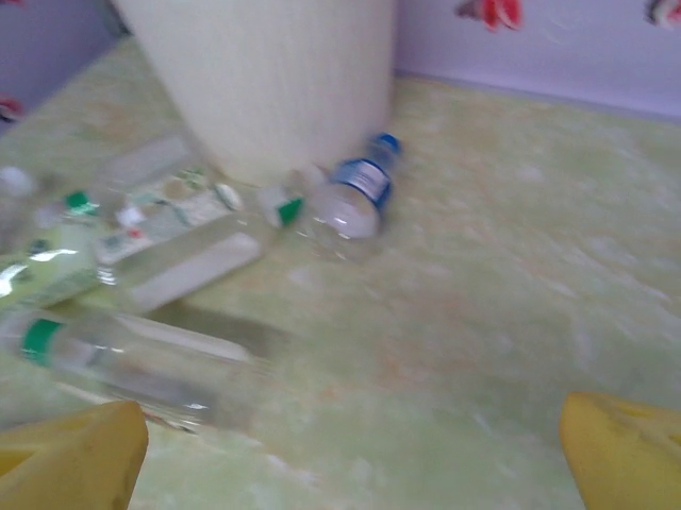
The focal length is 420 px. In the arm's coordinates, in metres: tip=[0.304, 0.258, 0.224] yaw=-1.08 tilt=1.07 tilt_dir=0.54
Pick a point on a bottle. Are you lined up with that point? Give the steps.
Bottle: at (346, 207)
Going straight down, the gripper lands at: (386, 508)
Gap right in the picture ≈ -0.015 m
Gap up in the picture ≈ 0.211 m
Picture right, in the arm's axes = (cos(yaw), sin(yaw)) = (cos(-1.08), sin(-1.08)) = (0.471, -0.882)
Picture up, in the arm's axes = (-sin(yaw), cos(yaw)) = (0.882, 0.471)
Move = gap right * picture right + gap up * picture up = -0.015 * (0.471, -0.882) + 0.211 * (0.882, 0.471) = (0.179, 0.113) m
New position = tip + move = (0.304, 0.258) + (0.179, 0.113) = (0.483, 0.371) m
Distance to move = sqrt(0.179^2 + 0.113^2) = 0.212 m
Lined up (within 0.02 m)? 0.212 >= 0.02, so no
